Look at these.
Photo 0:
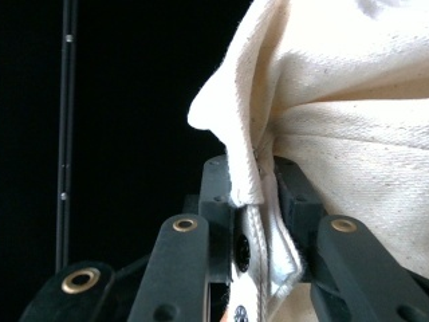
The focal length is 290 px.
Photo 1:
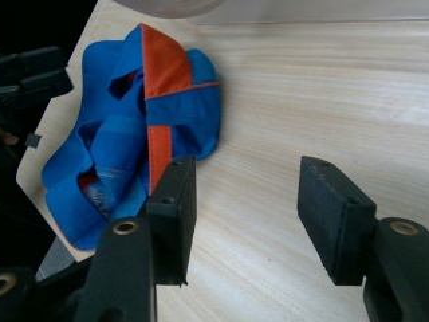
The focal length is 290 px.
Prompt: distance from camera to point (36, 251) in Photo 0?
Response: Around 102.7 centimeters

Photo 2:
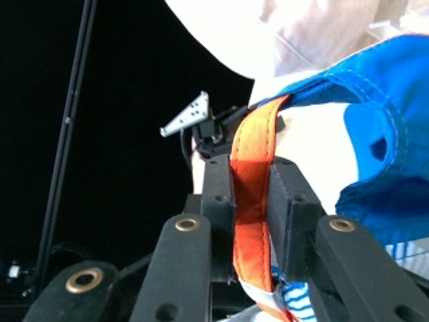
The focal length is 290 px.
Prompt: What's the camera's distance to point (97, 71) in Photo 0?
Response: Around 98.0 centimeters

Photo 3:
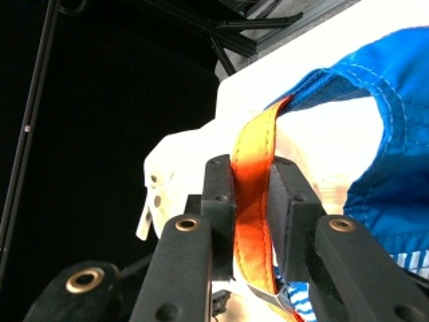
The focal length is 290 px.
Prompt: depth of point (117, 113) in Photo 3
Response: Around 123.1 centimeters

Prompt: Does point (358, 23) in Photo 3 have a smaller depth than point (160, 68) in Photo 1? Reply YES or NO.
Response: NO

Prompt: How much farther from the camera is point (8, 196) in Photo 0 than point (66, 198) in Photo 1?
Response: 70.7 centimeters

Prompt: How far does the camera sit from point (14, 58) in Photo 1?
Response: Around 30.8 centimeters

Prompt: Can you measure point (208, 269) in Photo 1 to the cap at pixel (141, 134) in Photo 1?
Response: Around 11.2 centimeters

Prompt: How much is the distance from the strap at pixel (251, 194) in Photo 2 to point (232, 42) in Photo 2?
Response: Around 15.6 centimeters

